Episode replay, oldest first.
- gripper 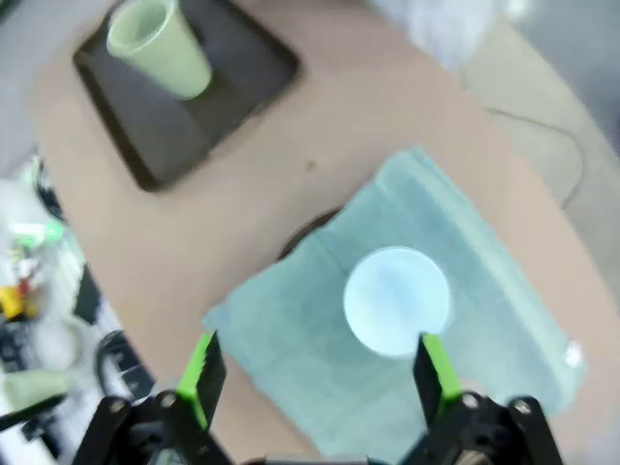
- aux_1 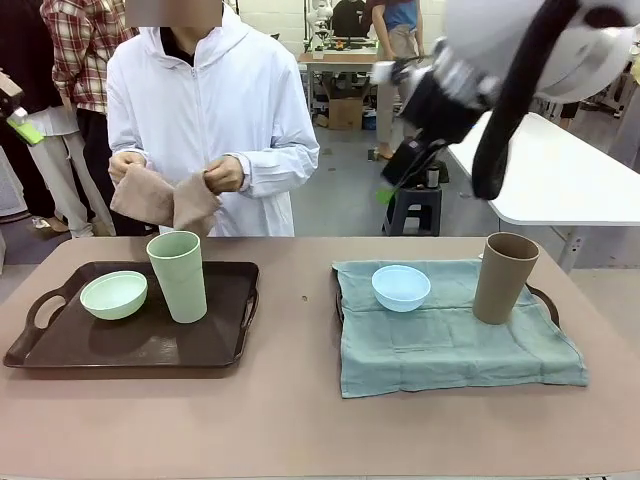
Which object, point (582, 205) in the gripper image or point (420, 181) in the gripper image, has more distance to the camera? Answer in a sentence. Of point (582, 205) in the gripper image and point (420, 181) in the gripper image, the more remote from the camera is point (582, 205) in the gripper image.
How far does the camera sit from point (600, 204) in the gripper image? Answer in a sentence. The distance from the camera to point (600, 204) in the gripper image comes out to 121.1 centimetres.
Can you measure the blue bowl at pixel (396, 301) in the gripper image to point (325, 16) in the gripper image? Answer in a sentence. The straight-line distance between the blue bowl at pixel (396, 301) in the gripper image and point (325, 16) in the gripper image is 41.3 centimetres.
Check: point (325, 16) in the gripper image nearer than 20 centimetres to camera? No.
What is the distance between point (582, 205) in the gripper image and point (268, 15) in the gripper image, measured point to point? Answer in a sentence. The distance separating point (582, 205) in the gripper image and point (268, 15) in the gripper image is roughly 147.1 centimetres.
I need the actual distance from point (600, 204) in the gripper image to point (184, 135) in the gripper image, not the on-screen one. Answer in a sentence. The real-world distance between point (600, 204) in the gripper image and point (184, 135) in the gripper image is approximately 165.4 centimetres.
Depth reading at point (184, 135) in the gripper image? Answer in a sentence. Looking through the camera, point (184, 135) in the gripper image is about 45.4 centimetres away.
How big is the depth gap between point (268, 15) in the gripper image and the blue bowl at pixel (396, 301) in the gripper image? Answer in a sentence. The distance from the camera to point (268, 15) in the gripper image exceeds that to the blue bowl at pixel (396, 301) in the gripper image by 9.2 centimetres.
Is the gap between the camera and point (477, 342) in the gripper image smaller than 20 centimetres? No.
